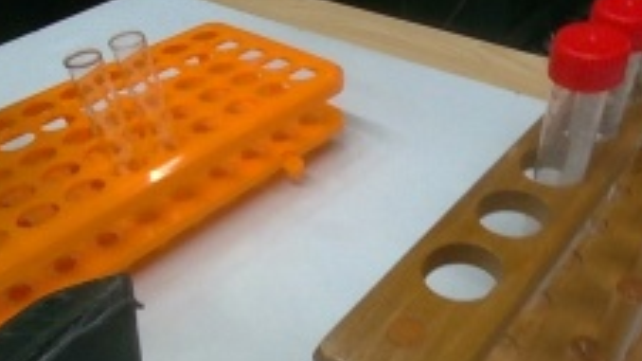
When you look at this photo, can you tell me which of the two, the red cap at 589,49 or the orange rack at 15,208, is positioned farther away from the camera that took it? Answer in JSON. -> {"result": "orange rack"}
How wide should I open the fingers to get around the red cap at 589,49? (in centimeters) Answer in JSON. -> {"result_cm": 1.9}
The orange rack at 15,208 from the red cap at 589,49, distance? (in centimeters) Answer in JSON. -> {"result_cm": 23.7}
